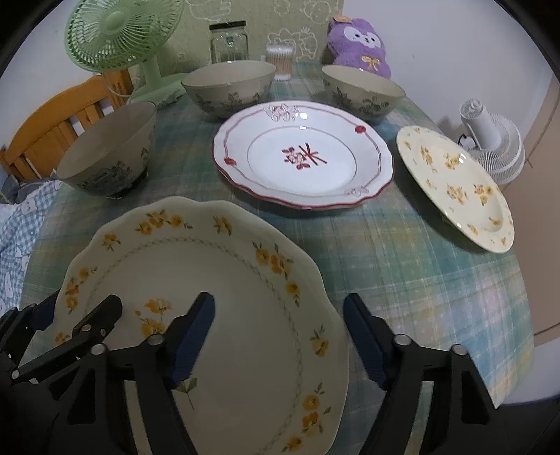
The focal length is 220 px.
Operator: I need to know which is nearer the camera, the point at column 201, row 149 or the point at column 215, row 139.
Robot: the point at column 215, row 139
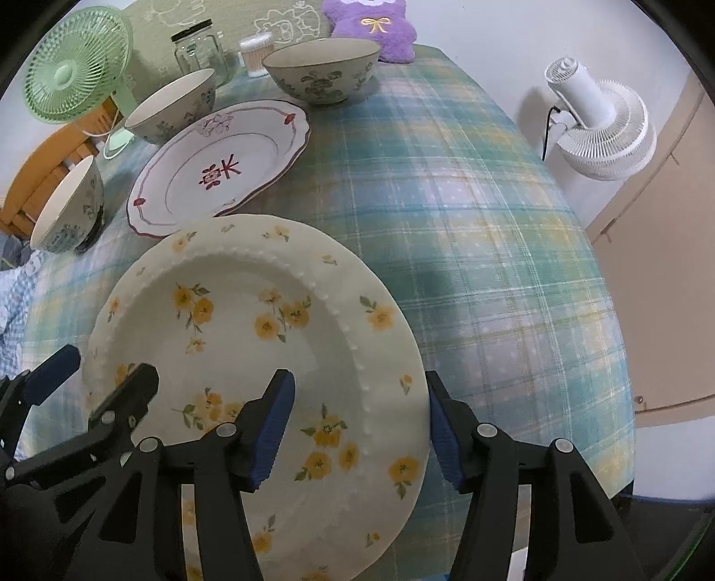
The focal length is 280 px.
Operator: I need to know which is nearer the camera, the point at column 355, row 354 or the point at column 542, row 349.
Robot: the point at column 355, row 354
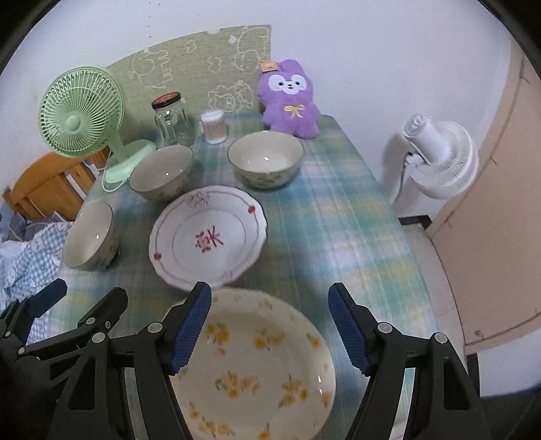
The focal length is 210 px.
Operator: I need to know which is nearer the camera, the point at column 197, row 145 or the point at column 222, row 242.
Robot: the point at column 222, row 242
